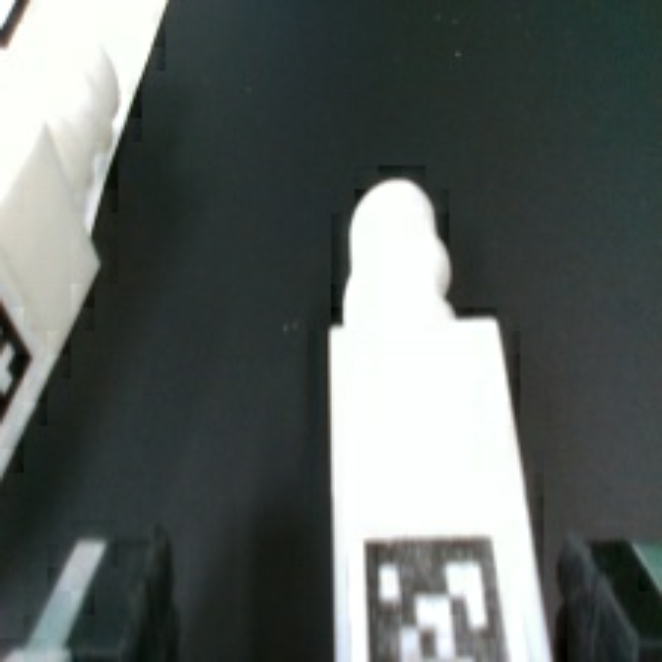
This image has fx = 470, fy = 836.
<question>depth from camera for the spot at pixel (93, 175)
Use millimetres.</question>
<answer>roughly 131 mm</answer>
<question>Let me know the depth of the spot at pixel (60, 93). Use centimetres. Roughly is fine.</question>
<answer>roughly 12 cm</answer>
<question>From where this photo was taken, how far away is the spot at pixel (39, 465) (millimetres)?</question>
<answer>roughly 109 mm</answer>
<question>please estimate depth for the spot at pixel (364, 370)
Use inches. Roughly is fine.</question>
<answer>roughly 3 in</answer>
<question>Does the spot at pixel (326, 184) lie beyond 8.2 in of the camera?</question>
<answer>no</answer>
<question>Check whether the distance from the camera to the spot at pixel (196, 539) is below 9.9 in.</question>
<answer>yes</answer>
